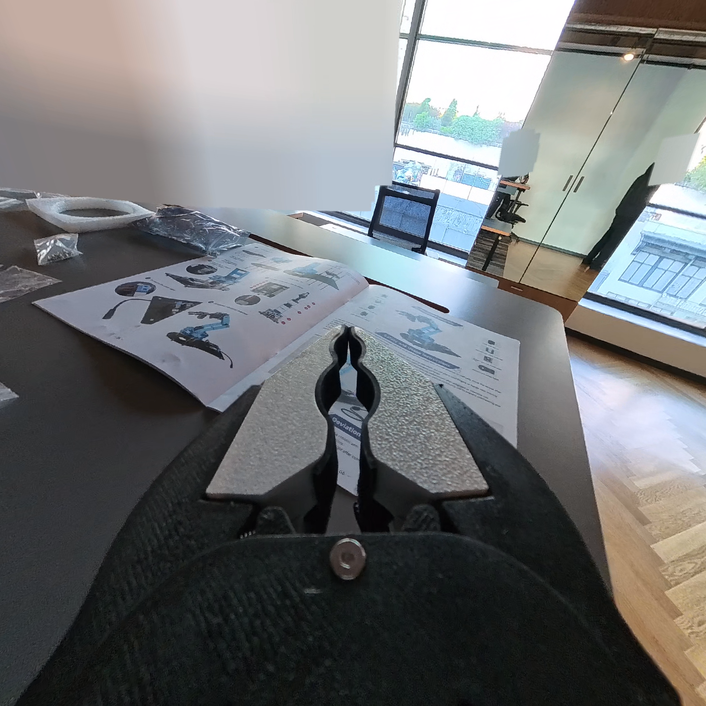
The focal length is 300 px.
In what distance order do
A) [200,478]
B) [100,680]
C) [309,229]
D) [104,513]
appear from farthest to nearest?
[309,229], [104,513], [200,478], [100,680]

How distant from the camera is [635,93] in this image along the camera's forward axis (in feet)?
6.008

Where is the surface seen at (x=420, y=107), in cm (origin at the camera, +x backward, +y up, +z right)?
(-285.6, 237.0, 65.1)

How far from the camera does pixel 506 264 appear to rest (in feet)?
8.408

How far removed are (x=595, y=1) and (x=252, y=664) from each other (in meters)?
3.237

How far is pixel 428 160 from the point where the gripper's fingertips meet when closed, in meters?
3.569

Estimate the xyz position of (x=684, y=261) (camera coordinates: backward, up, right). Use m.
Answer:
(-2.529, 0.783, 2.827)

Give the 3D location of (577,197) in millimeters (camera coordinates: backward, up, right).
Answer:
(-2164, 1135, 1643)

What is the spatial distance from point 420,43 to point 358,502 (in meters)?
3.805

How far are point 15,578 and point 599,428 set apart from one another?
249.6cm

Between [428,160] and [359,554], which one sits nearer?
[359,554]

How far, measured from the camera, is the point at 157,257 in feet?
1.234

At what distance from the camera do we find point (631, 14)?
5.980 ft

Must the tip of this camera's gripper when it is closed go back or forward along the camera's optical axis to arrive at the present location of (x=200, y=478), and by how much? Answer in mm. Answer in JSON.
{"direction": "back", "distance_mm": 86}

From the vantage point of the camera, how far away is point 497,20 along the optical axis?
2.363 meters

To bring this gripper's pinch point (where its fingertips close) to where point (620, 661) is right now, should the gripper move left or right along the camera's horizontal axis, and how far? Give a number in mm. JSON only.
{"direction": "right", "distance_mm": 40}

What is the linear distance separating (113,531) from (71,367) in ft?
0.447

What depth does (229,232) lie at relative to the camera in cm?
44.0

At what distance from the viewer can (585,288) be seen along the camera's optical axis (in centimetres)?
237.9

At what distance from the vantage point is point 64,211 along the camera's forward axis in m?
0.437

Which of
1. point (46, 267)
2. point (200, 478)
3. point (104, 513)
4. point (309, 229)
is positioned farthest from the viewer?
point (309, 229)

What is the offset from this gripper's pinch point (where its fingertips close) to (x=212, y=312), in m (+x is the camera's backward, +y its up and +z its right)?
(-0.132, 0.026, -0.134)

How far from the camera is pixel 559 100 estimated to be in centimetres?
199.4

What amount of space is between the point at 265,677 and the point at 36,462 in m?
0.197

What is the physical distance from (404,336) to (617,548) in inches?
65.98

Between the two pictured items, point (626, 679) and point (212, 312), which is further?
point (212, 312)
